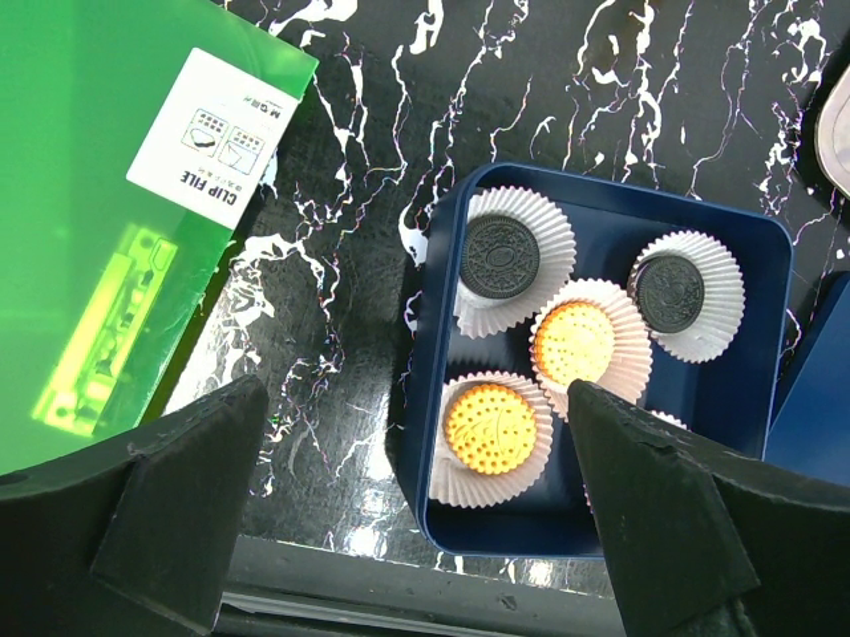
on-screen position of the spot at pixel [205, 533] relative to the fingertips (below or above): Below.
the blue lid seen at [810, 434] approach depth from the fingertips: 8.8 cm.
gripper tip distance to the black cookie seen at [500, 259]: 14.8 cm.
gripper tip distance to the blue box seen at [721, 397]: 23.6 cm.
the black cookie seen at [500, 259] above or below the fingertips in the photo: Above.
